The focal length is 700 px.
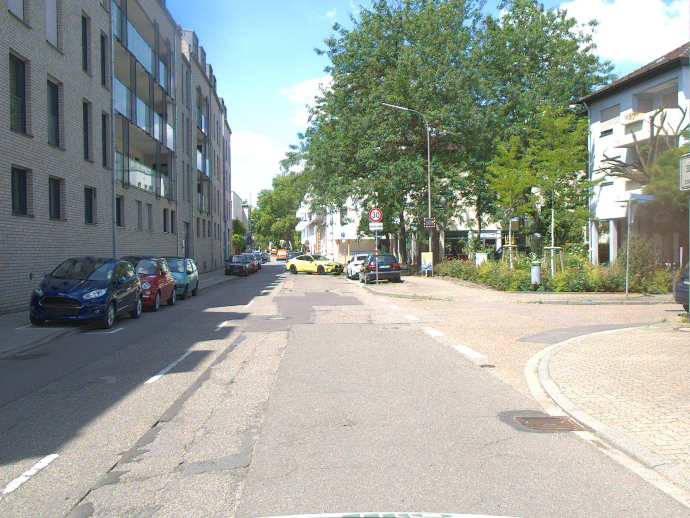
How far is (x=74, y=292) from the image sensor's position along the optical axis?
1493 cm

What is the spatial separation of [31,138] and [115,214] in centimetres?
813

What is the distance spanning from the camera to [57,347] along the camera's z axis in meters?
12.6

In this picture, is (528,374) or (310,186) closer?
(528,374)

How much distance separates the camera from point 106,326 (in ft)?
50.3

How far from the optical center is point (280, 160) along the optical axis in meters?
50.7

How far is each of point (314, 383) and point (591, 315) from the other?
1051 cm

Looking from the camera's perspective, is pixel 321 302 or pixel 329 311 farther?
pixel 321 302

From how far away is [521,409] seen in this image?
6994 millimetres

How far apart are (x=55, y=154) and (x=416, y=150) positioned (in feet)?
89.5

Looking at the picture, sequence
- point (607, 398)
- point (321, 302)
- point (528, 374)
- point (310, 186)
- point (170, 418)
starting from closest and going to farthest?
1. point (170, 418)
2. point (607, 398)
3. point (528, 374)
4. point (321, 302)
5. point (310, 186)

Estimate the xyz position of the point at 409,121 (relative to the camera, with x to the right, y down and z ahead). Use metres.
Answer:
(4.32, -8.70, 46.11)

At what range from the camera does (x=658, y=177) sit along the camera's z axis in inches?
906

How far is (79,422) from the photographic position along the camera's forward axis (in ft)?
21.6

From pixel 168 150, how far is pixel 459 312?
2574 cm

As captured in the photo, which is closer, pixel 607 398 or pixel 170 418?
pixel 170 418

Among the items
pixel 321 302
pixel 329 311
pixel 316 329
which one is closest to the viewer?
pixel 316 329

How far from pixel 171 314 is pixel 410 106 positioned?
26.9m

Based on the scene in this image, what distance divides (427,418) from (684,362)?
4471 millimetres

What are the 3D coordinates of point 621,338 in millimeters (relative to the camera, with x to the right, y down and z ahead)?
(4831, 1319, 12084)

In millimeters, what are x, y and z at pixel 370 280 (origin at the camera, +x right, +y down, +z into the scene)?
(1239, 983, 33712)

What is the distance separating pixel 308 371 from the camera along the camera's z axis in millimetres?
9071

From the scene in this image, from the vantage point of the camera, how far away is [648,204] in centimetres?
2277
